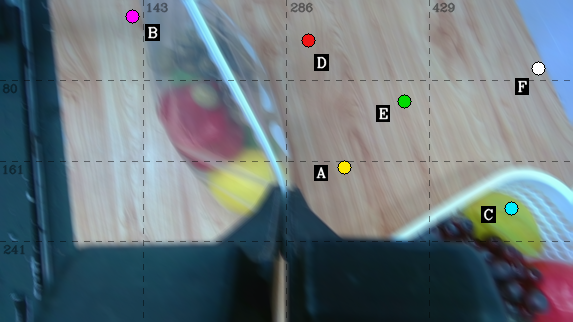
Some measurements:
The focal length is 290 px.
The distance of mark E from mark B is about 40 centimeters.
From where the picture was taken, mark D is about 42 centimeters away.
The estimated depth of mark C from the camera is 34 centimeters.
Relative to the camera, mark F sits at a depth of 46 centimeters.
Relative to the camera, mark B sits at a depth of 39 centimeters.
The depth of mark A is 38 centimeters.
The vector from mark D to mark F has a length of 37 centimeters.
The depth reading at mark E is 41 centimeters.
